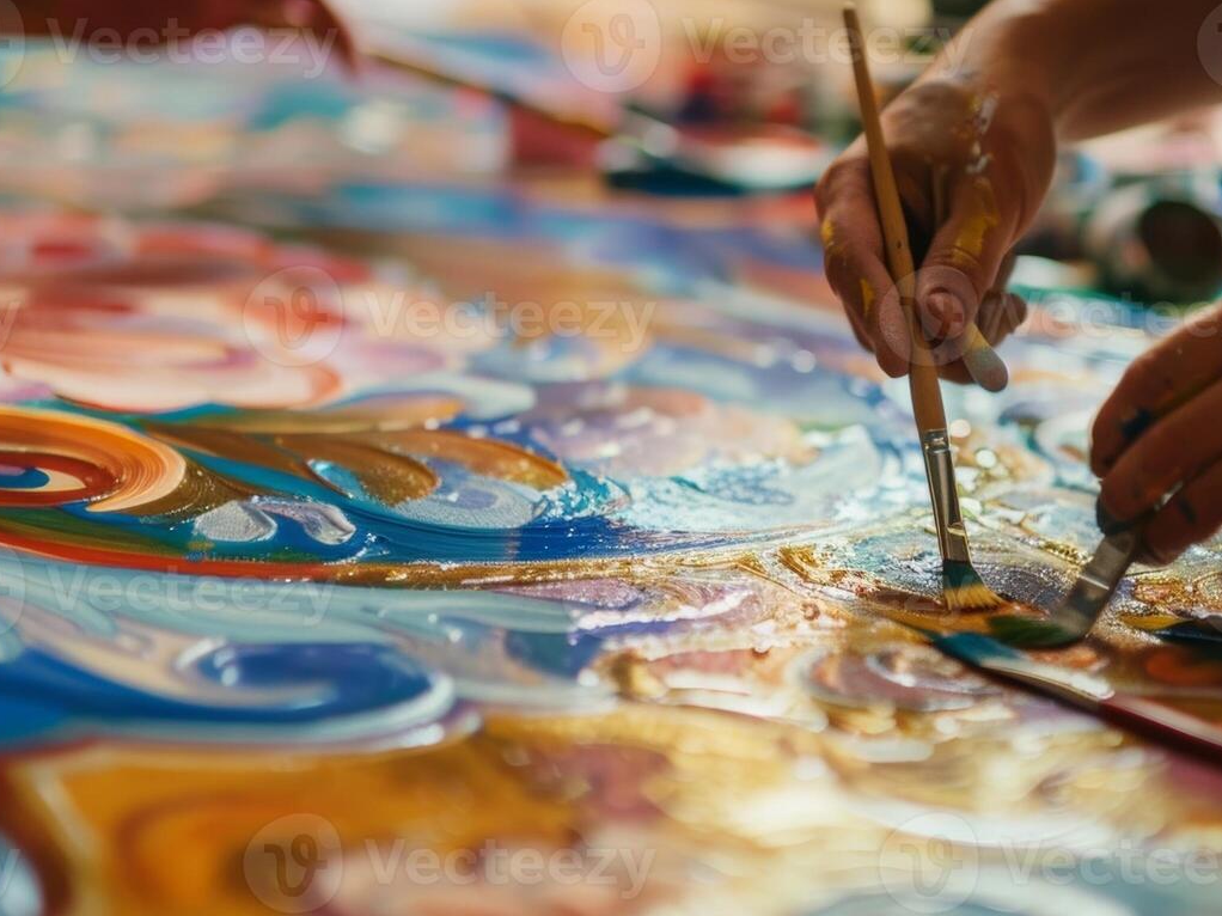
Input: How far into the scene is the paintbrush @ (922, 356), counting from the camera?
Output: About 74.5 centimeters
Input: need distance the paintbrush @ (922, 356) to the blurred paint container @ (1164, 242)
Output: About 35.4 centimeters
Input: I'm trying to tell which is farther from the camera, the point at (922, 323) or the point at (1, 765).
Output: The point at (922, 323)
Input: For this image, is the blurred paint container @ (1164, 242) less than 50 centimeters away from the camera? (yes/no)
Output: No
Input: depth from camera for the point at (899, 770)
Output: About 61.8 centimeters
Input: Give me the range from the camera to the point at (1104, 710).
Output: About 64.6 centimeters
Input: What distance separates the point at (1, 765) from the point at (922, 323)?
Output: About 29.1 centimeters
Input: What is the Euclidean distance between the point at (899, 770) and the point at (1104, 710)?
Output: About 6.2 centimeters
